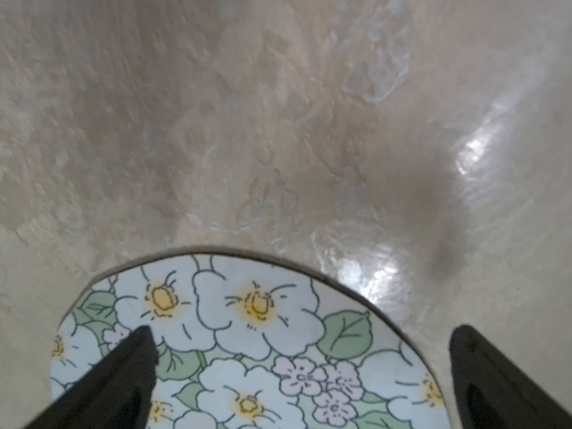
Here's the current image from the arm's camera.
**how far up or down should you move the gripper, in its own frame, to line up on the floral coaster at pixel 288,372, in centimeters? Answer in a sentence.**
Moving 4.7 cm down aligns it.

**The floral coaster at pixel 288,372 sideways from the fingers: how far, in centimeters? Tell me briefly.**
Estimate: 0.7 cm left.

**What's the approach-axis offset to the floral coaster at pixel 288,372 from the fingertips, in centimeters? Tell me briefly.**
2.3 cm forward.

